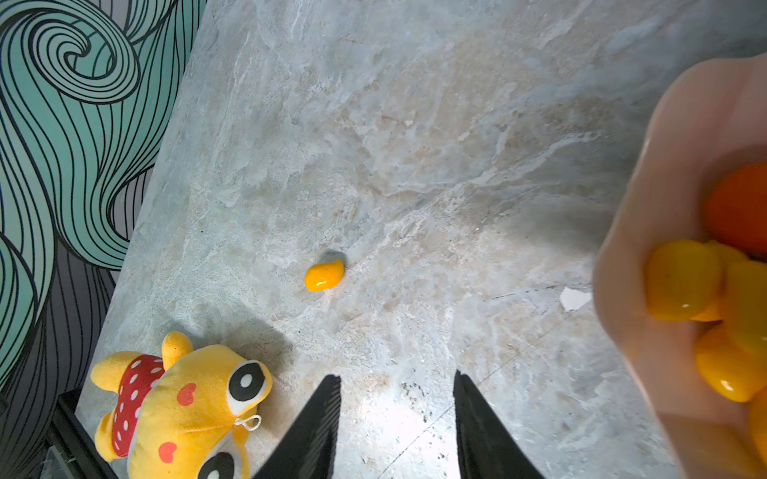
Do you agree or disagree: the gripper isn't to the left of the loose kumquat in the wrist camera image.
Agree
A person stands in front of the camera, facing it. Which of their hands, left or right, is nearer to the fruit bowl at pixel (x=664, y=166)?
Left
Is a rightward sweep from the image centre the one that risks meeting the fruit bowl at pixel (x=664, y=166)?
Yes
